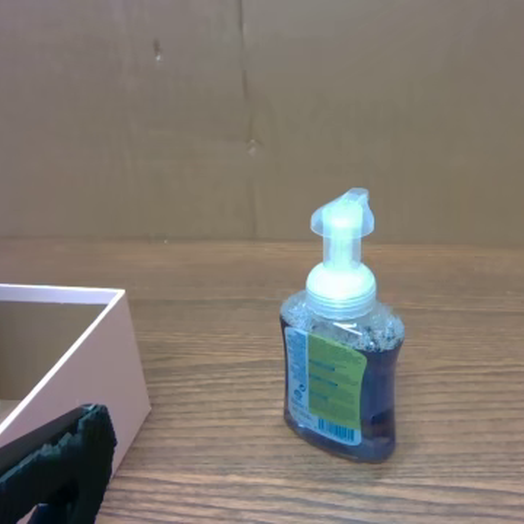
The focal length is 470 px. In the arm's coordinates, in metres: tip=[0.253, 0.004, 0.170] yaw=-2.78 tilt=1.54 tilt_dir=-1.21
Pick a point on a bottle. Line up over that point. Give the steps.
Bottle: pixel (342, 329)
Going straight down, the gripper lands: below the image
Gap right in the image: about 0.007 m
Gap up in the image: about 0.160 m
Image right, in the arm's axes = (cos(yaw), sin(yaw)) = (cos(-2.78), sin(-2.78)) = (-0.935, -0.354)
Image up, in the arm's axes = (-sin(yaw), cos(yaw)) = (0.354, -0.935)
Move = gap right * image right + gap up * image up = 0.007 * (-0.935, -0.354) + 0.160 * (0.354, -0.935) = (0.050, -0.152) m
Target = tip + move = (0.253, 0.004) + (0.050, -0.152) = (0.303, -0.148) m
Length of the move = sqrt(0.050^2 + (-0.152)^2) = 0.160 m
Lined up to begin with (within 0.02 m)? 0.160 >= 0.02, so no
